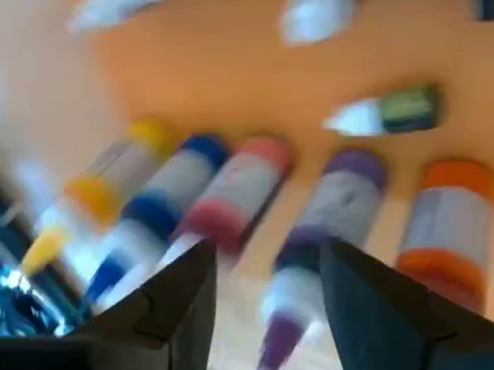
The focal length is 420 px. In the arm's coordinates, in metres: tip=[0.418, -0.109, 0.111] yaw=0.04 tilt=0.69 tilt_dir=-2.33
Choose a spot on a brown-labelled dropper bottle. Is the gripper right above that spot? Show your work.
Brown-labelled dropper bottle: at (320, 8)
Where the gripper would land: (389, 70)
Offset right in the image ≈ -0.026 m
Offset up in the image ≈ 0.030 m
Image right, in the arm's axes = (cos(yaw), sin(yaw)) = (cos(0.04), sin(0.04)) = (0.999, 0.040)
Image up, in the arm's axes = (-sin(yaw), cos(yaw)) = (-0.040, 0.999)
Move = offset right × image right + offset up × image up = -0.026 × (0.999, 0.040) + 0.030 × (-0.040, 0.999) = (-0.027, 0.029) m
New position = tip + move = (0.418, -0.109) + (-0.027, 0.029) = (0.391, -0.080) m
Length of the move = √((-0.027)² + 0.029²) = 0.040 m
Lined up (within 0.02 m)? 0.040 ≥ 0.02, so no
